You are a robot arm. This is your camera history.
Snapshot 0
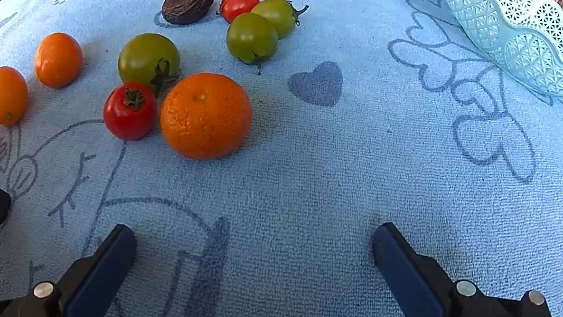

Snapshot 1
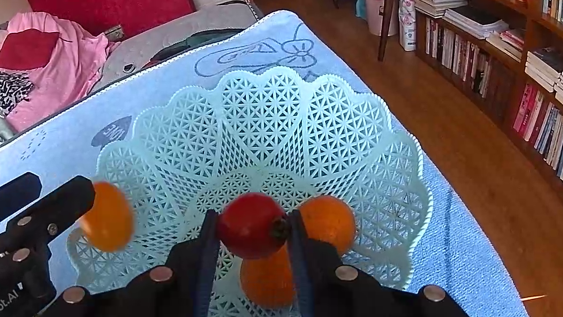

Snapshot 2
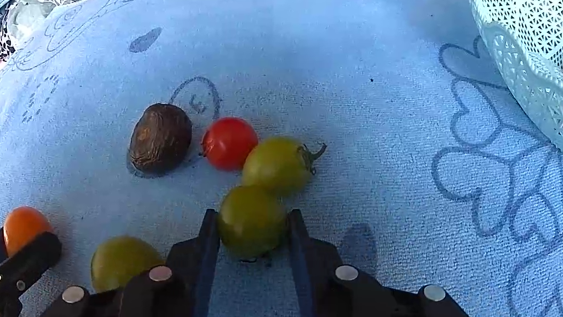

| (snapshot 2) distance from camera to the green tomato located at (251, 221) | 4.3 inches |
